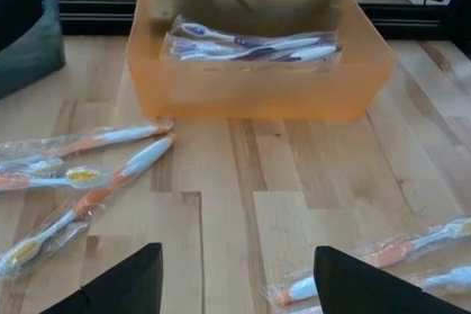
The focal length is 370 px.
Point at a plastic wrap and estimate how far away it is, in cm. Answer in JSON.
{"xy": [195, 42], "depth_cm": 41.3}
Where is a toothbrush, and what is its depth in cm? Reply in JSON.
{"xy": [21, 253], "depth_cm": 24.9}
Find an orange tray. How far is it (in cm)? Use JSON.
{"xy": [264, 90], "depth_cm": 35.1}
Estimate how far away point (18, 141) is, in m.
0.340
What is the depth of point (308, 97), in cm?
35.8
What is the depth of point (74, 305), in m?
0.068
